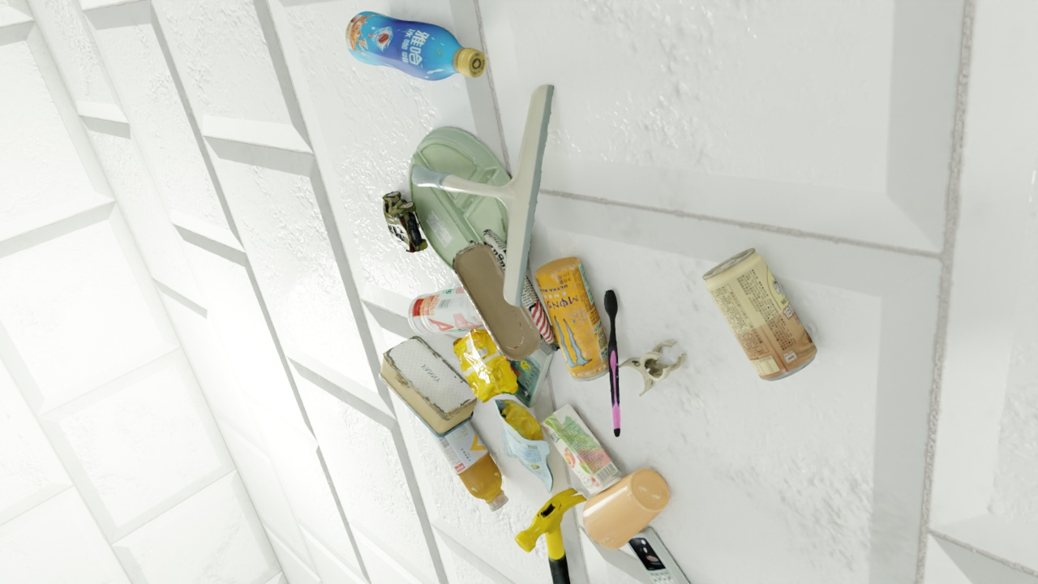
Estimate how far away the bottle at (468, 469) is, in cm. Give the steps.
Edges: (452, 429), (499, 508)
True span across the line of sight ≈ 15.9 cm
Span in the image = √((499 − 452)² + (508 − 429)²) = 92 px
Focal length ≈ 740 px
Distance = focal length × true span ÷ span in the image = 740 × 15.9 ÷ 92 = 127.9 cm
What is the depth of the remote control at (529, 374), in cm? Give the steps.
Edges: (545, 342), (520, 401)
True span across the line of sight ≈ 9.1 cm
Span in the image = √((545 − 520)² + (401 − 342)²) = 64 px
Distance = focal length × true span ÷ span in the image = 740 × 9.1 ÷ 64 = 105.2 cm
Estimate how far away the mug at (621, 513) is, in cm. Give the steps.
Edges: (588, 535), (664, 478)
True span across the line of sight ≈ 12.7 cm
Span in the image = √((664 − 588)² + (535 − 478)²) = 95 px
Distance = focal length × true span ÷ span in the image = 740 × 12.7 ÷ 95 = 98.9 cm
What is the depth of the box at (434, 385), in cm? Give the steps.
Edges: (392, 347), (465, 420)
True span across the line of sight ≈ 17.4 cm
Span in the image = √((465 − 392)² + (420 − 347)²) = 103 px
Distance = focal length × true span ÷ span in the image = 740 × 17.4 ÷ 103 = 125.0 cm
